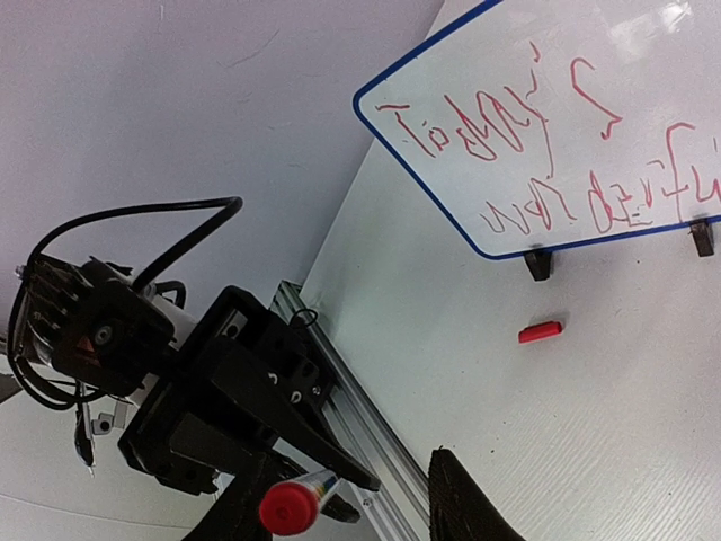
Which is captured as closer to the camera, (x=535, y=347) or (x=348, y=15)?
(x=535, y=347)

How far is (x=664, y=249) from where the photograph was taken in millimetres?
243

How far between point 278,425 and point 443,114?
0.240 meters

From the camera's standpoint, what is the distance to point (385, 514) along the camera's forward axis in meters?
0.395

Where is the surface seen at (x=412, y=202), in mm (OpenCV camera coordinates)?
(88, -103, 550)

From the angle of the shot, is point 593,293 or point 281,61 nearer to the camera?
point 593,293

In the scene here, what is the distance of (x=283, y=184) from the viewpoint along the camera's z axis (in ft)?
2.309

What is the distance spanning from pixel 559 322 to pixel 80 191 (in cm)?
73.5

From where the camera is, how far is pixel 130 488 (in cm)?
90.2

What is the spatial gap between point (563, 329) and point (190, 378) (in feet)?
0.984

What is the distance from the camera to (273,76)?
24.24 inches

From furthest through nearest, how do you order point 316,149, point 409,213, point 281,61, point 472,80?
point 316,149 → point 281,61 → point 409,213 → point 472,80

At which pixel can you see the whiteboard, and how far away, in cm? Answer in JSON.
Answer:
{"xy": [541, 123], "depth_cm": 23.0}

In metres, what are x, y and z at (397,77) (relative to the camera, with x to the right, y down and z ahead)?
(0.033, -0.144, 0.259)

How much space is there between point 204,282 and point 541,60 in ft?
2.221

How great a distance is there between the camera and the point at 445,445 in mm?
375

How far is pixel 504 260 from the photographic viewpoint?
38.6 cm

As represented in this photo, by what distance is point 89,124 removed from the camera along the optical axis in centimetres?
52.4
